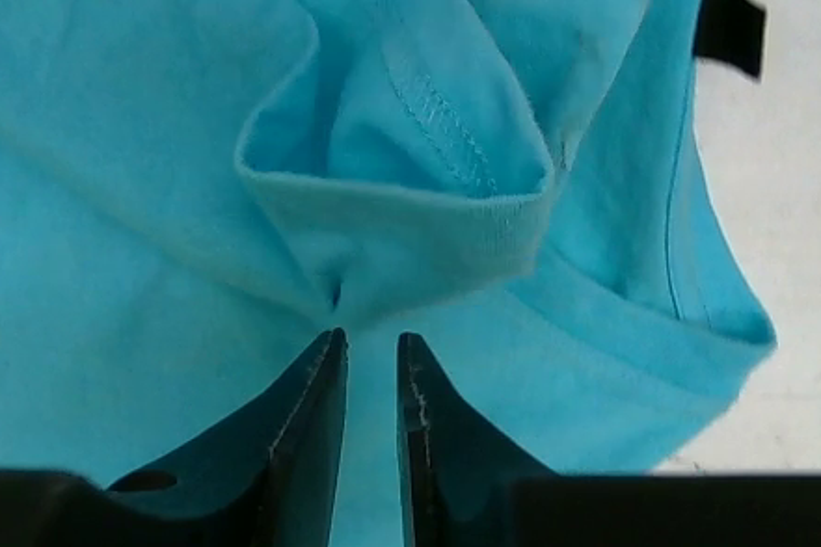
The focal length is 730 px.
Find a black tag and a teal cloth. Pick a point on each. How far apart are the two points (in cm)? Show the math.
Black tag: pixel (728, 36), depth: about 15.6 cm
Teal cloth: pixel (179, 93), depth: about 17.0 cm
Gap in the image plane: about 12.3 cm
Depth gap = 17.0 - 15.6 = 1.4 cm
Distance = sqrt(gap in the image plane^2 + depth gap^2) = sqrt(12.3^2 + 1.4^2) = 12.4 cm
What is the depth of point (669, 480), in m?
0.035
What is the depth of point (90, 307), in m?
0.186
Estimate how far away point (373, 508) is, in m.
0.203
